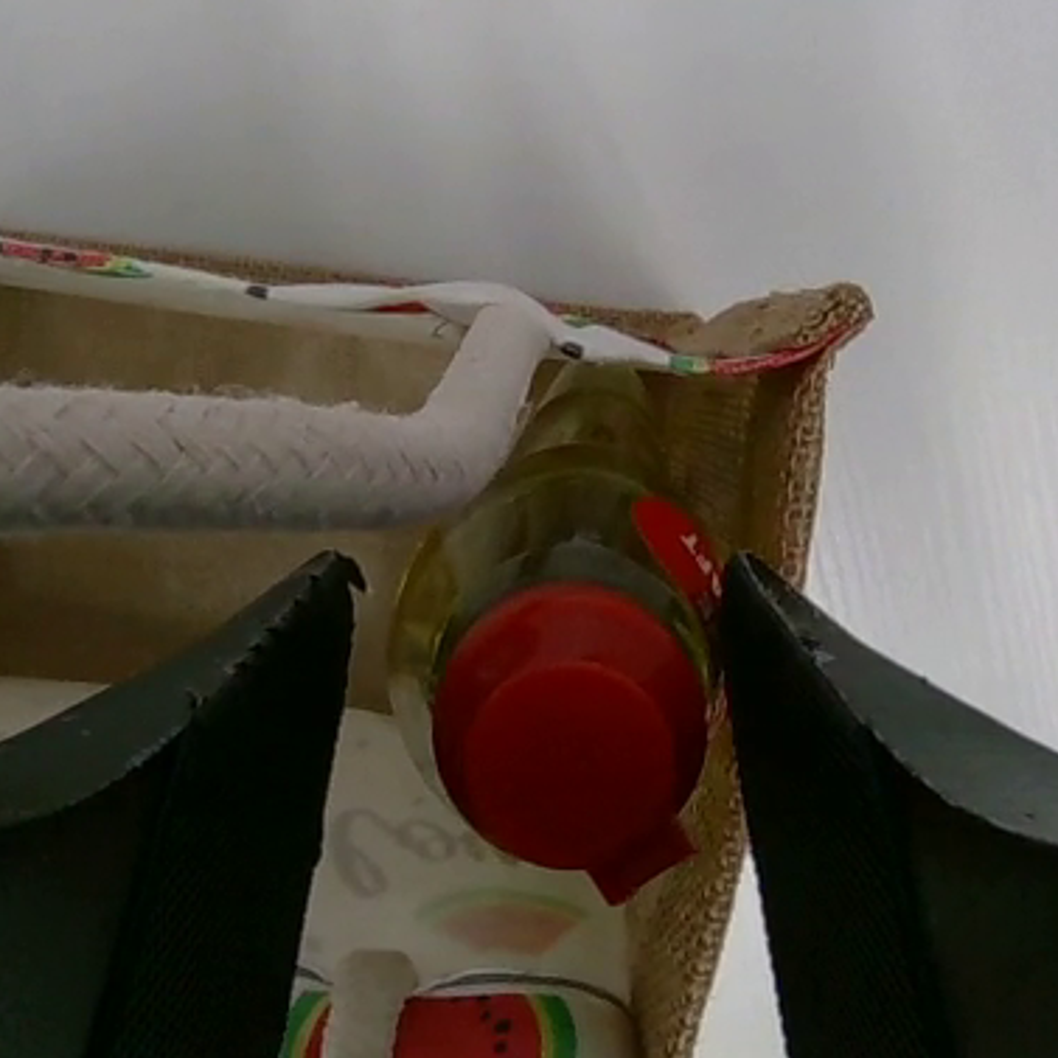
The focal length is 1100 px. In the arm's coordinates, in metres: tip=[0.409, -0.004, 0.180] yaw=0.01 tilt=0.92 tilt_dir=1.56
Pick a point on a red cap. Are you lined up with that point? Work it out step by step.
Red cap: at (565, 722)
Going straight down, the gripper lands at: (530, 571)
Error right in the picture: about 0.003 m
Error up in the picture: about -0.012 m
Picture right, in the arm's axes = (cos(yaw), sin(yaw)) = (cos(0.01), sin(0.01)) = (1.000, 0.010)
Picture up, in the arm's axes = (-sin(yaw), cos(yaw)) = (-0.010, 1.000)
Move = error right * picture right + error up * picture up = 0.003 * (1.000, 0.010) + (-0.012) * (-0.010, 1.000) = (0.003, -0.012) m
New position = tip + move = (0.409, -0.004) + (0.003, -0.012) = (0.412, -0.016) m
Length of the move = sqrt(0.003^2 + (-0.012)^2) = 0.012 m
Lined up (within 0.02 m)? 0.012 < 0.02, so yes
